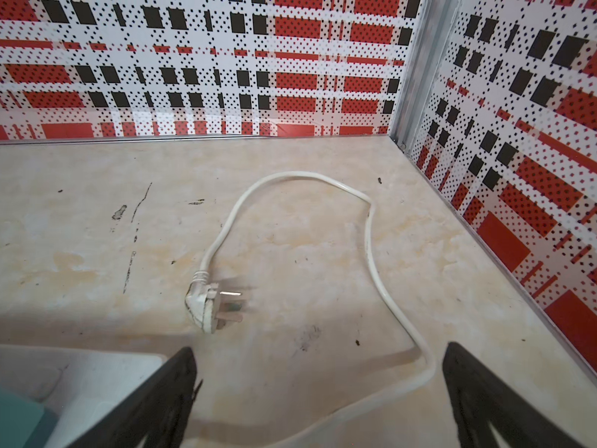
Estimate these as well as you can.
1. Answer this for the image: the spot at (212, 427) closer to the camera than the spot at (228, 242)?
yep
2. Say which is nearer to the lens: the spot at (143, 71) or the spot at (415, 356).
the spot at (415, 356)
3. Which one is more distant from the lens: the spot at (75, 38) or the spot at (315, 338)?
the spot at (75, 38)
4. How far is the spot at (315, 338) from the spot at (143, 71)?
426 mm
5. Work out how far the spot at (255, 122) is from the camera's viewpoint.
448 mm
